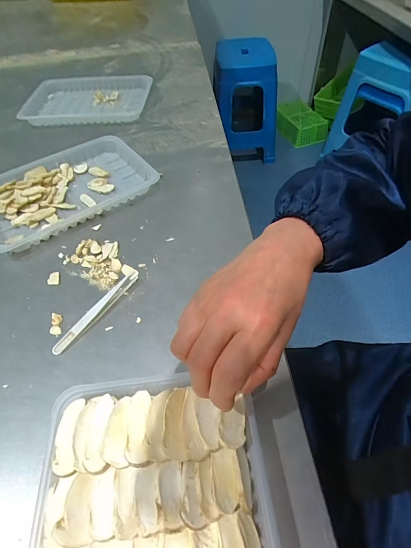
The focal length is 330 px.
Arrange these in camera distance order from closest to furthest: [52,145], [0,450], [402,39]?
[0,450]
[52,145]
[402,39]

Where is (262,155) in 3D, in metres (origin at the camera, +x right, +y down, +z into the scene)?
(0.278, -0.579, 1.594)

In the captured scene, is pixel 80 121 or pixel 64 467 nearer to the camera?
pixel 64 467

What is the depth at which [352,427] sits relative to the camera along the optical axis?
1.070 ft

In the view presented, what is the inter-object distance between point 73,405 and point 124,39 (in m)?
0.859

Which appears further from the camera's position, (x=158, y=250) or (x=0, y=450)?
(x=158, y=250)

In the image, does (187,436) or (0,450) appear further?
(0,450)

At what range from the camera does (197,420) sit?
0.820 feet

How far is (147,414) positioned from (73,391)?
0.070 m

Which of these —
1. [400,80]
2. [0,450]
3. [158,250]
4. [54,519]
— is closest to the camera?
[54,519]

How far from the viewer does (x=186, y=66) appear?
707 millimetres

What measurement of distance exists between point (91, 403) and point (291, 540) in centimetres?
17.8

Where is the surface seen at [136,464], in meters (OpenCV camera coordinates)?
(-0.049, 0.134, 0.230)

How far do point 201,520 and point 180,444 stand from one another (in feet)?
0.156

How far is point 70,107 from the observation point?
628mm

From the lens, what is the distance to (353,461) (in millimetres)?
308

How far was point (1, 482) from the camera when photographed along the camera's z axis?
0.260 meters

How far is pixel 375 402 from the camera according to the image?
0.333 metres

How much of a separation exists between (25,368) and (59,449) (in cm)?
10.4

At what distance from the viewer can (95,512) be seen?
22.0cm

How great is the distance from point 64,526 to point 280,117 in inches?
69.96

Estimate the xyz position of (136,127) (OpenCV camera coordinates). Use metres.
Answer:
(-0.120, -0.255, 0.569)

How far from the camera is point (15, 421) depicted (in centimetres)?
28.6
